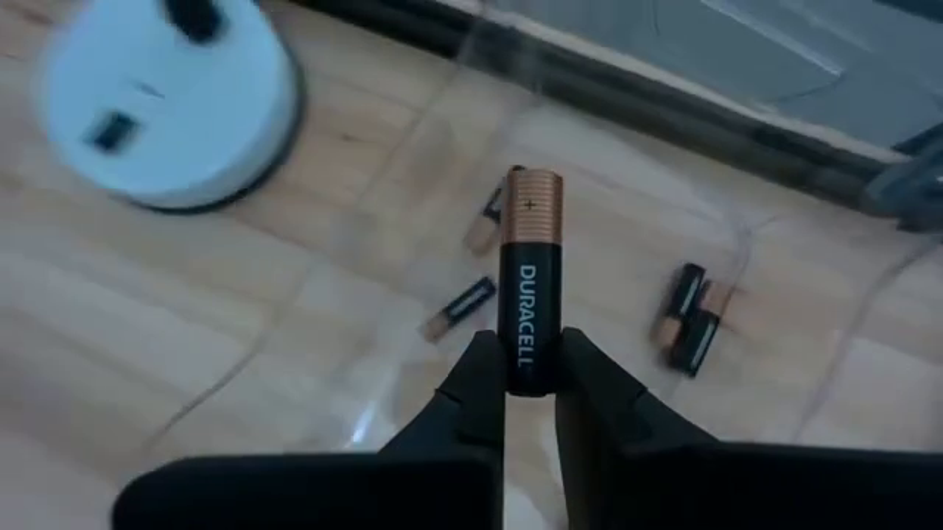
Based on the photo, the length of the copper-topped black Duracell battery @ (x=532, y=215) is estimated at 47 millimeters.
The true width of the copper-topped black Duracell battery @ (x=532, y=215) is 13 millimeters.
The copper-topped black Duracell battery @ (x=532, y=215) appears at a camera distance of 102 millimeters.
